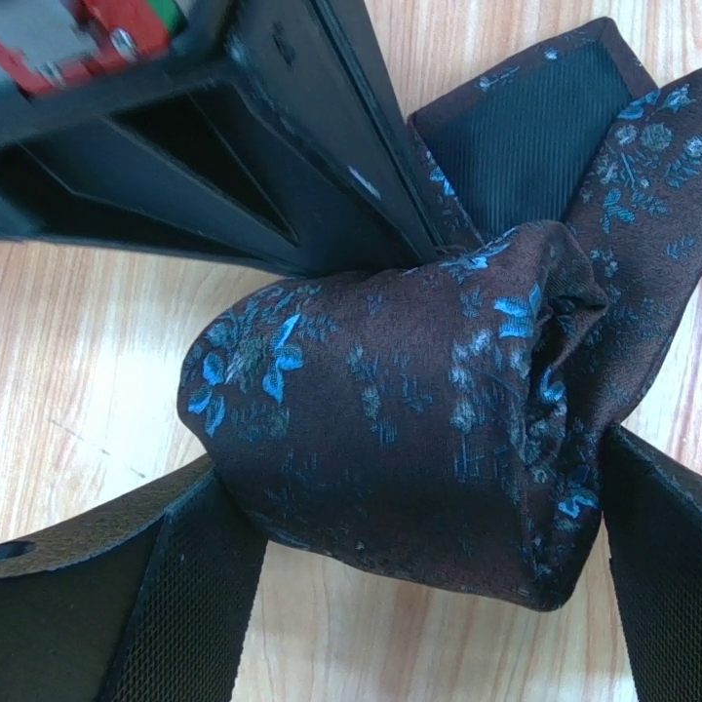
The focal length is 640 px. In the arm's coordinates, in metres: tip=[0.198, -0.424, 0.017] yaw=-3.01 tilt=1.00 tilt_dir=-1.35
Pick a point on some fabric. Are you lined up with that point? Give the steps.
Fabric: pixel (405, 398)
Spot straight below the gripper: (438, 437)
Offset right in the picture ≈ 0.003 m
Offset up in the picture ≈ 0.006 m
Picture right, in the arm's axes = (cos(yaw), sin(yaw)) = (cos(-3.01), sin(-3.01)) = (-0.991, -0.131)
Picture up, in the arm's axes = (-sin(yaw), cos(yaw)) = (0.131, -0.991)
Move = offset right × picture right + offset up × picture up = 0.003 × (-0.991, -0.131) + 0.006 × (0.131, -0.991) = (-0.002, -0.006) m
Goal = tip + move = (0.198, -0.424) + (-0.002, -0.006) = (0.196, -0.430) m
Distance to move = √((-0.002)² + (-0.006)²) = 0.006 m
Lined up (within 0.02 m)? 0.006 < 0.02, so yes
